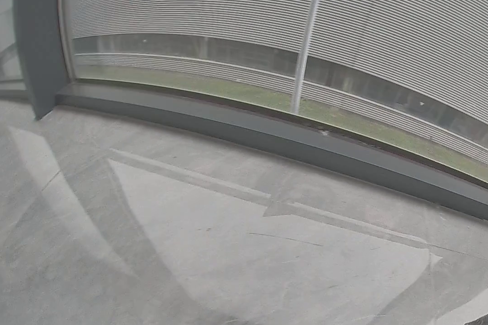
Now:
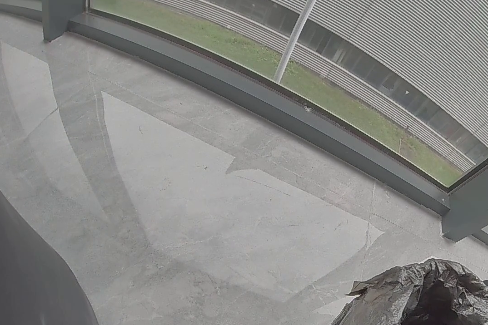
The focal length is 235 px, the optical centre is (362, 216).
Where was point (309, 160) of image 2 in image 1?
[339, 193]
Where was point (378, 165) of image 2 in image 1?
[424, 183]
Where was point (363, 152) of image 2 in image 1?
[402, 170]
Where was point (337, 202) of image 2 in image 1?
[384, 239]
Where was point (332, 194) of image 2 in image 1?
[376, 231]
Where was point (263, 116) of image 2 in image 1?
[273, 152]
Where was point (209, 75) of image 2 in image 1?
[202, 118]
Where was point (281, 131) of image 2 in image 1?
[298, 165]
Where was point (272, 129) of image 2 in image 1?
[286, 165]
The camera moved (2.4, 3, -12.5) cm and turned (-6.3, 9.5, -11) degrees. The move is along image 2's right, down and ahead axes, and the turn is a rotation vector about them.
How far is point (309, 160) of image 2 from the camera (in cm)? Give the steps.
In image 1: (339, 193)
Lens distortion: small
Without the rotation = (339, 193) rotated by (6.3, -9.5, 11) degrees = (306, 158)
Parallax in x = 306 - 309 = -3 px, too small to triangulate
Depth ~ 55.9 cm
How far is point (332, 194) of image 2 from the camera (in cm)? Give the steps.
In image 1: (376, 231)
Lens distortion: small
Without the rotation = (376, 231) rotated by (6.3, -9.5, 11) degrees = (336, 204)
Parallax in y = 204 - 194 = 10 px
Pixels from centre = 204 - 216 = -12 px
Depth = (focal length * move down - pixels from centre * move ahead) / parallax = (235 * 3 - (-12) * (-12.5)) / 10 = (705 - 150) / 10 = 555 / 10 = 55.5 cm
